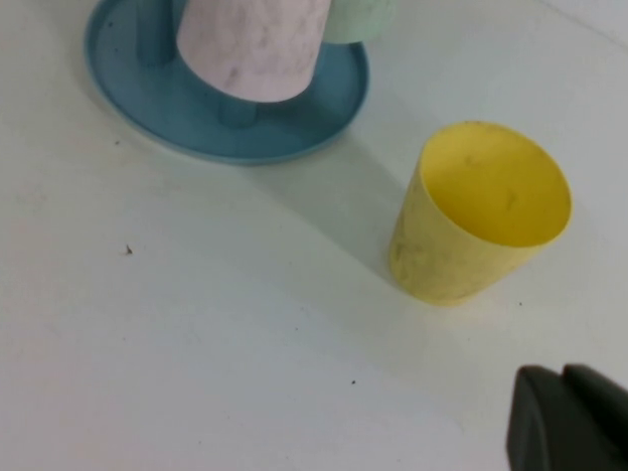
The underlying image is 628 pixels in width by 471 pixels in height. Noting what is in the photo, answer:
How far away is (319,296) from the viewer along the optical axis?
336mm

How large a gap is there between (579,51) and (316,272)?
0.325m

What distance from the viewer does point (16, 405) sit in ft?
0.902

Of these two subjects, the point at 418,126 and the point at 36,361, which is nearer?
the point at 36,361

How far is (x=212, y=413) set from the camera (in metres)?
0.290

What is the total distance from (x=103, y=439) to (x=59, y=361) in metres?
0.044

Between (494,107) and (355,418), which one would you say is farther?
(494,107)

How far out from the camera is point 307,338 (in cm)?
32.1

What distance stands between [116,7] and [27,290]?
21.8cm

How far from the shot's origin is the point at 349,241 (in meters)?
0.361

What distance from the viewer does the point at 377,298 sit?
0.343 m

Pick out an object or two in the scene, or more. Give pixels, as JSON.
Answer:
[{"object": "upright yellow cup", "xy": [478, 228]}]

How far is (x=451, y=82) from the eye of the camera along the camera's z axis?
0.458m

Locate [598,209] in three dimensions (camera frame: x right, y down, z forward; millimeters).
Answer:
(193, -17, 416)

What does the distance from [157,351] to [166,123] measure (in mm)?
149

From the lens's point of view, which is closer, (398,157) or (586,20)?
(398,157)

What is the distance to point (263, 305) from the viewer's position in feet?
1.070

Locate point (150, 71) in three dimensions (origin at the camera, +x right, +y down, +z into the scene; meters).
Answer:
(-0.106, -0.106, 0.397)
